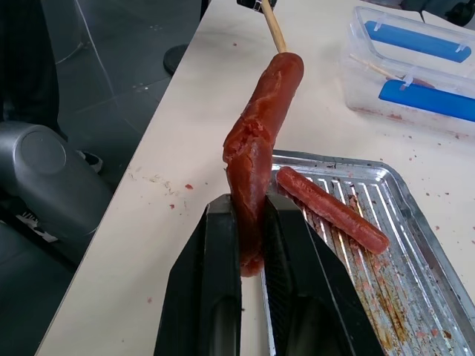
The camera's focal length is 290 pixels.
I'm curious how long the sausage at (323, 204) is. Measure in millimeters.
Somewhere around 93 millimeters.

